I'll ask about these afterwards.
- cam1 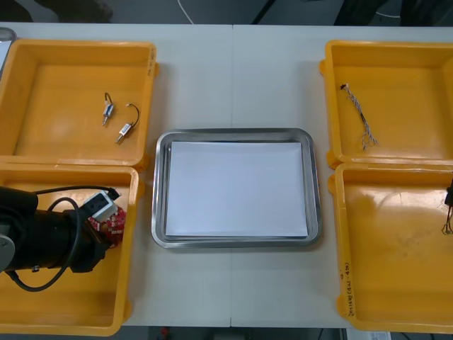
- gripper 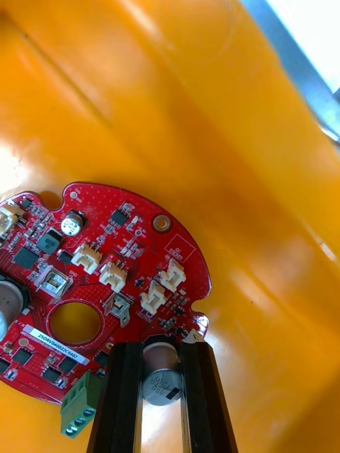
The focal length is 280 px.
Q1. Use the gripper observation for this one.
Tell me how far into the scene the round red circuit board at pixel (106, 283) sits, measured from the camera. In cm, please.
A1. It's 9.8 cm away.

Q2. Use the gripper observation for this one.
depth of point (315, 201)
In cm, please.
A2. Roughly 12.7 cm from the viewpoint.

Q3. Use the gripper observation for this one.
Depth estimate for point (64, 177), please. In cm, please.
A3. 10.3 cm, roughly.

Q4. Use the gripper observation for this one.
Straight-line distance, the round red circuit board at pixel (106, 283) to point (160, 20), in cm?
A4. I'd say 9.9 cm.

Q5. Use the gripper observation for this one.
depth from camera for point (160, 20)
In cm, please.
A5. It's 10.3 cm away.

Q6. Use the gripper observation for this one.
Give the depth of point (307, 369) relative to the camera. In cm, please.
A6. Maybe 14.2 cm.

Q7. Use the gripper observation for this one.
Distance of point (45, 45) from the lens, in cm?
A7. Depth: 9.6 cm.

